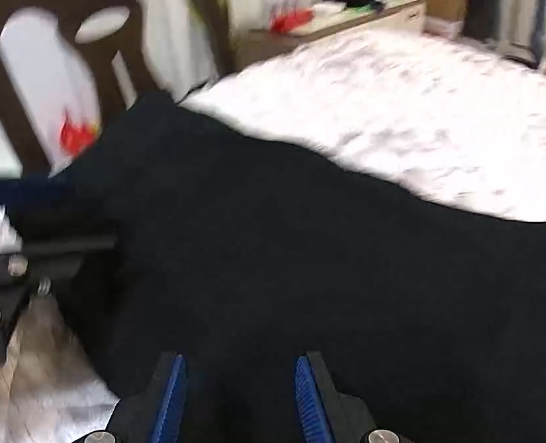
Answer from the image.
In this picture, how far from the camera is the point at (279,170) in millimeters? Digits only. 243
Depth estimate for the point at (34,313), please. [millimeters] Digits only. 198
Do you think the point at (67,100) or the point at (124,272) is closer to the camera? point at (124,272)
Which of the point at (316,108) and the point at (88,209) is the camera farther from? point at (316,108)
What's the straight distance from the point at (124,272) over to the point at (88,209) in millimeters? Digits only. 60
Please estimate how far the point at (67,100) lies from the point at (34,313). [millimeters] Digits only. 1325
